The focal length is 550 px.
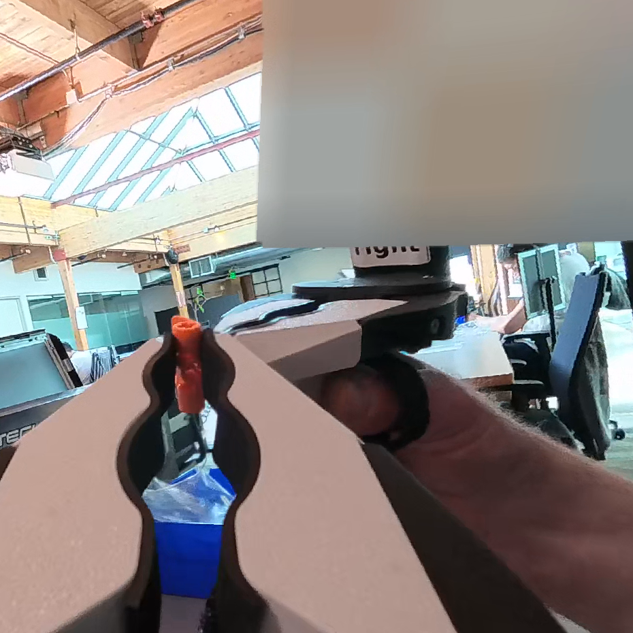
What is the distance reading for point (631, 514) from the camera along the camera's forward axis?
10.75 inches

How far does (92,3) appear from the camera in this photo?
3.976 m

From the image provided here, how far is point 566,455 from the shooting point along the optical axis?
0.277 metres

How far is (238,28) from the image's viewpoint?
14.354 feet

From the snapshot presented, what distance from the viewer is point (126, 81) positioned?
452.0 centimetres

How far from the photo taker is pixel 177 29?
14.579 feet
